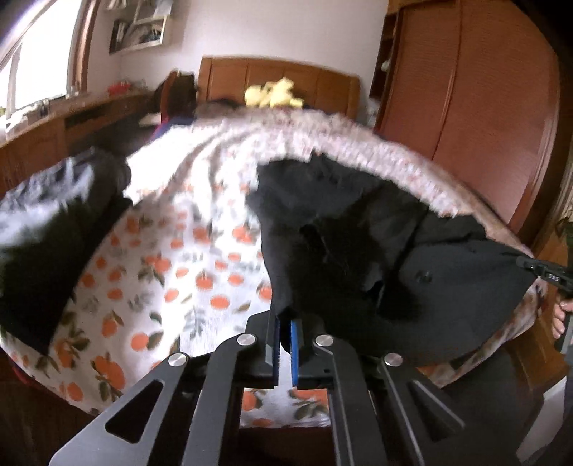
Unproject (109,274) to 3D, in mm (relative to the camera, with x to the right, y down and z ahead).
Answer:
(-233, 43, 222)

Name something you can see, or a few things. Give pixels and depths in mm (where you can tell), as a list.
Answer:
- wooden headboard (322, 87): 1652 mm
- orange-print sheet (186, 280): 246 mm
- wooden wardrobe (483, 107)
- large black coat (365, 251)

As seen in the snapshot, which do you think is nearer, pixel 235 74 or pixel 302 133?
pixel 302 133

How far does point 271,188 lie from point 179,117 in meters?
1.12

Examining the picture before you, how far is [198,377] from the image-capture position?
6.2 cm

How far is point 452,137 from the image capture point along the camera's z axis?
88.5 cm

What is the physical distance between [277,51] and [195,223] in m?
2.02

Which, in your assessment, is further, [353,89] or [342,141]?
[353,89]

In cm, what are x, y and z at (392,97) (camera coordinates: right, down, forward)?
(89.0, -119.8, 139.7)

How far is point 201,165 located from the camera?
538 millimetres

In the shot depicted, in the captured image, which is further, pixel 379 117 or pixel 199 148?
pixel 379 117

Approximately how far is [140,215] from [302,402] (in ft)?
1.27

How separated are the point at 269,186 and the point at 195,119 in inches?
43.79

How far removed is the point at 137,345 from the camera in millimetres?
163

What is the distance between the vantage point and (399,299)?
23.9cm

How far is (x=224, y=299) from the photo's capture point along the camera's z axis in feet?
0.76

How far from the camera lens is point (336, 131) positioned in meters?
1.36

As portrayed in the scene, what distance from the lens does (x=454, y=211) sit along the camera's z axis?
22.90 inches
